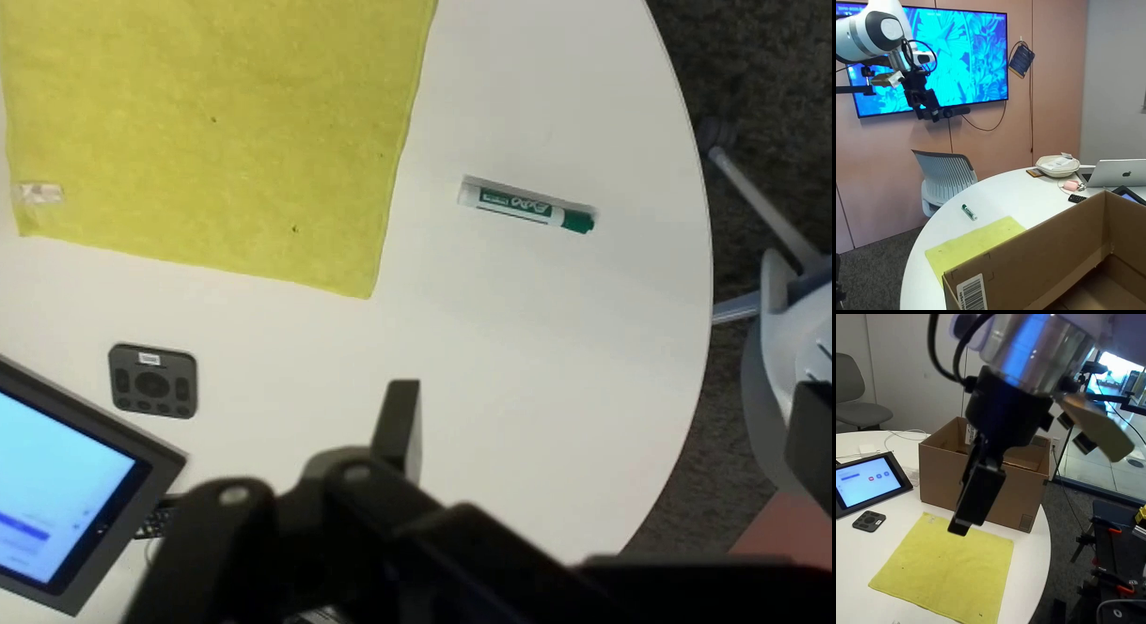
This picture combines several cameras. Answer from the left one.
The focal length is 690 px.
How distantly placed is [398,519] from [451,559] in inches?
0.59

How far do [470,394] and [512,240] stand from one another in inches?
7.18

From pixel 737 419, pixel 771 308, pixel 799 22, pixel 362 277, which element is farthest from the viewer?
pixel 737 419

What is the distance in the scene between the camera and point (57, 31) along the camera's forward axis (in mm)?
546

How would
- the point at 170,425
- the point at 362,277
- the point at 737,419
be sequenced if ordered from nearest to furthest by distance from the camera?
the point at 362,277
the point at 170,425
the point at 737,419

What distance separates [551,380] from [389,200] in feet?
0.816

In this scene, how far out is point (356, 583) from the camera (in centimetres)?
11.8

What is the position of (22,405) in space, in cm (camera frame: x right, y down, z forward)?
(-38.4, 9.2, 71.9)

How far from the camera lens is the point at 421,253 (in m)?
0.624

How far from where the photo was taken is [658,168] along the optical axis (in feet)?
1.842

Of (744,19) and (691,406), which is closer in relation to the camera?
(691,406)

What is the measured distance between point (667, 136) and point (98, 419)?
0.618 metres

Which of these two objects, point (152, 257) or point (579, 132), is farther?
point (152, 257)

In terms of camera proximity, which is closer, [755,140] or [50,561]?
[50,561]

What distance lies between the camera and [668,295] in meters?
0.626

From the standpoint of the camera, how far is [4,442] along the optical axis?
731 mm

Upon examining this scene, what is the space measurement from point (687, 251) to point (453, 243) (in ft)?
0.690

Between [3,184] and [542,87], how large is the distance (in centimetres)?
46.1

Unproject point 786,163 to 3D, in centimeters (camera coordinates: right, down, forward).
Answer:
(70.5, -28.3, 125.4)

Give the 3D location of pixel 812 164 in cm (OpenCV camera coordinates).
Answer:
(75.3, -28.1, 124.9)

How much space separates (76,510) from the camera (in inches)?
30.28

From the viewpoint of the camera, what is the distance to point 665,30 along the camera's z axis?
45.23 inches

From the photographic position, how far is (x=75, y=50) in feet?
1.816
